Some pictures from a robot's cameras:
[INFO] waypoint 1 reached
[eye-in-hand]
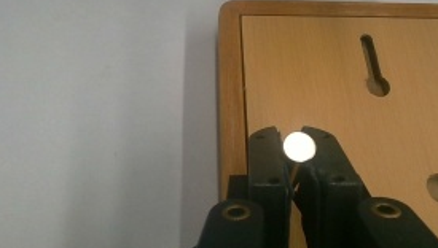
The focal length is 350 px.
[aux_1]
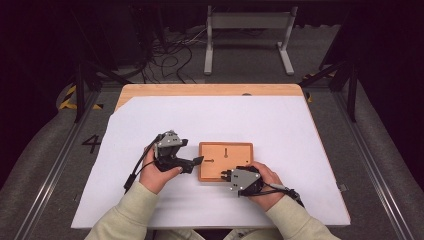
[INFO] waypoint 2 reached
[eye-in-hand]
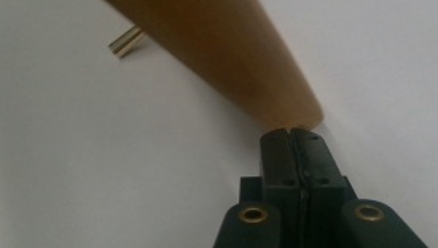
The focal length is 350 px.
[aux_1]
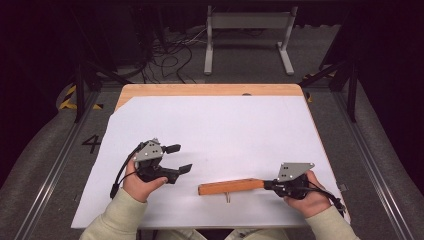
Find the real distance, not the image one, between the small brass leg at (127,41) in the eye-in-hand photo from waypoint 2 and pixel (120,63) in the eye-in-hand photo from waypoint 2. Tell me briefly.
Best guess: 0.5 in.
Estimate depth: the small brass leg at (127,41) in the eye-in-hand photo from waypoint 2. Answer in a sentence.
The camera is 7.0 in from the small brass leg at (127,41) in the eye-in-hand photo from waypoint 2.
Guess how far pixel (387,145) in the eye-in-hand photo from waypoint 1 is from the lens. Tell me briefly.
About 4.1 in.
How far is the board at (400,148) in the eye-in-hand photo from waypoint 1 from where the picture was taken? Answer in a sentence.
The depth is 4.1 in.
